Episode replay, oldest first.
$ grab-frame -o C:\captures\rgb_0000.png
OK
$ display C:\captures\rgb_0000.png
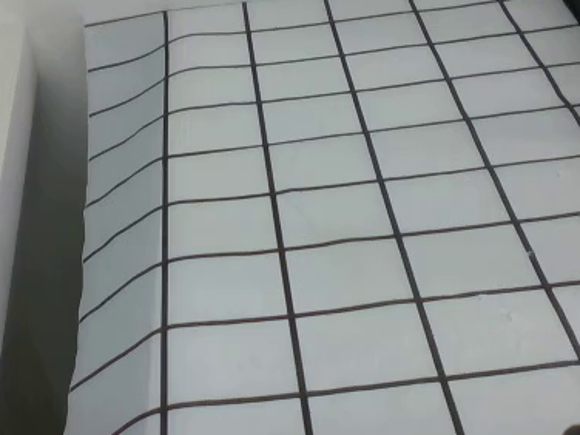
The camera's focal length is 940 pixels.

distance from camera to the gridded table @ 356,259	15.9 inches
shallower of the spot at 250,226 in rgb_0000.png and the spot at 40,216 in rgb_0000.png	The spot at 250,226 in rgb_0000.png
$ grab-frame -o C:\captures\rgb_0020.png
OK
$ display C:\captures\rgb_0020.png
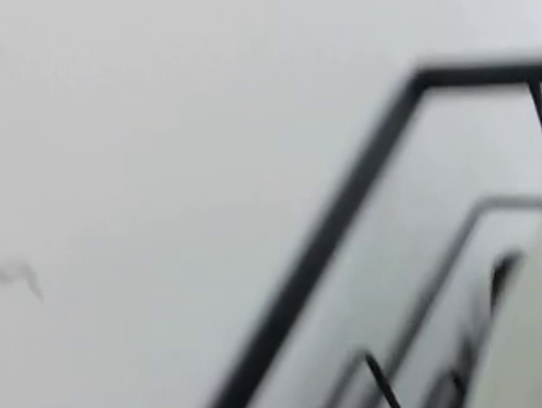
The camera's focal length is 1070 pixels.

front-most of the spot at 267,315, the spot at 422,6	The spot at 267,315
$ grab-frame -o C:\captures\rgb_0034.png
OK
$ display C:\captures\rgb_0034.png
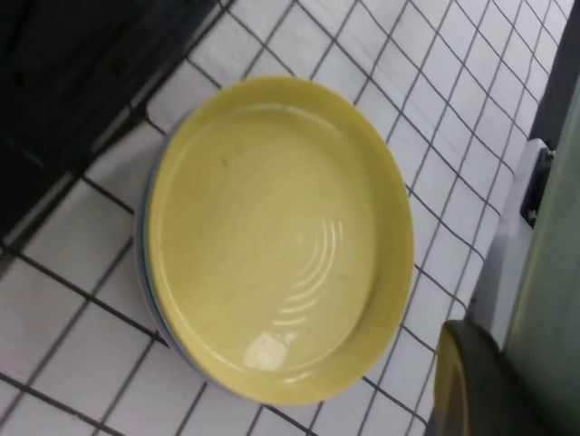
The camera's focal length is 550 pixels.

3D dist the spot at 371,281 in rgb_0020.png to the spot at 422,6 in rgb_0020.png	3.8 inches
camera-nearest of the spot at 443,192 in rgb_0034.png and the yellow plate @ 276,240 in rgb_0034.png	The yellow plate @ 276,240 in rgb_0034.png
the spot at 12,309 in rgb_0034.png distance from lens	10.5 inches
